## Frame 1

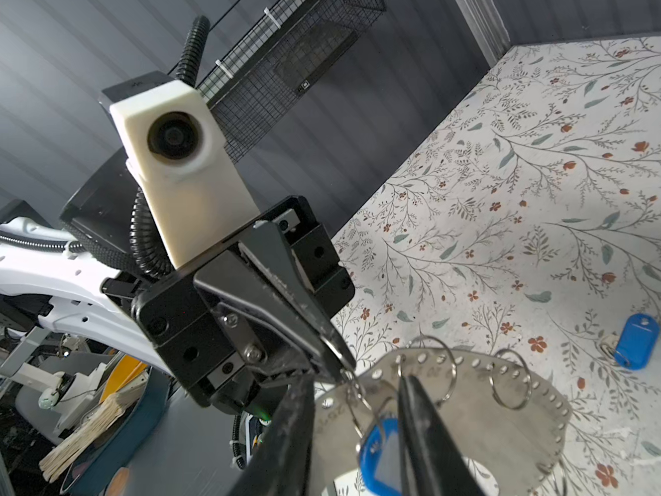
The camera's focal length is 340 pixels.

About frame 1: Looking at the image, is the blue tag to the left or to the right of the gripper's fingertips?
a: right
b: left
a
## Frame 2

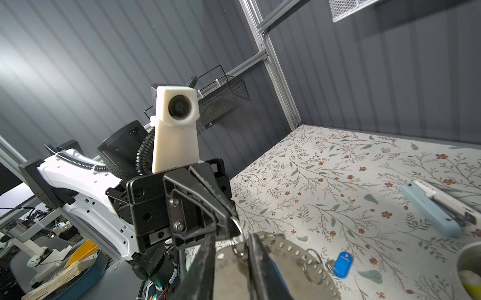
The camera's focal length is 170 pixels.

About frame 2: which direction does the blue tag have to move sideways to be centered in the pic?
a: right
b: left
b
